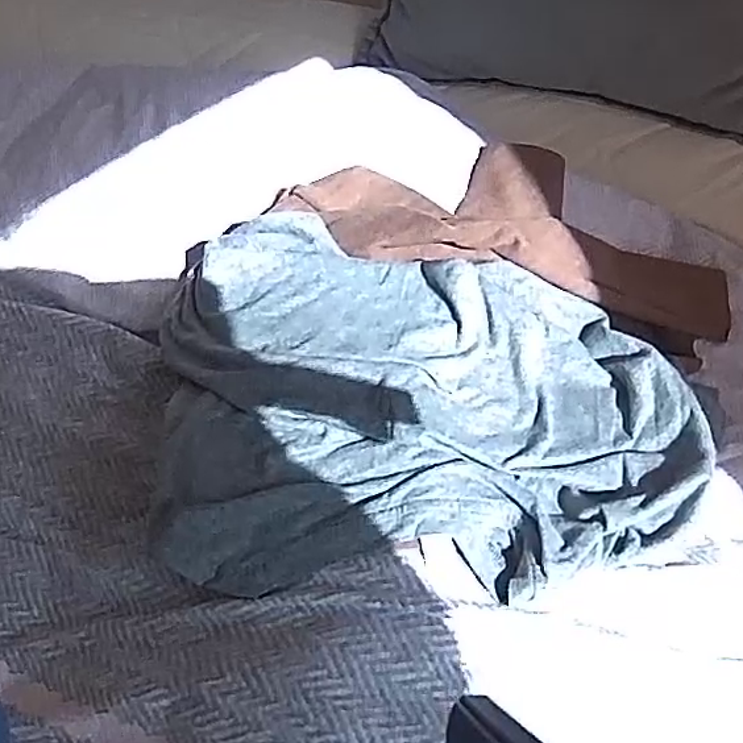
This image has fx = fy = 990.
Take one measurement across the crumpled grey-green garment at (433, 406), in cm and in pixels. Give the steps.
Physical span ≈ 33.8 cm
Opposite edges: (169, 402), (706, 412)
Span in pixels = √((706 − 169)² + (412 − 402)²) = 537 px
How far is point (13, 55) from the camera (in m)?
1.05
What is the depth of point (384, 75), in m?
0.75
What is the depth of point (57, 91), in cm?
84.3
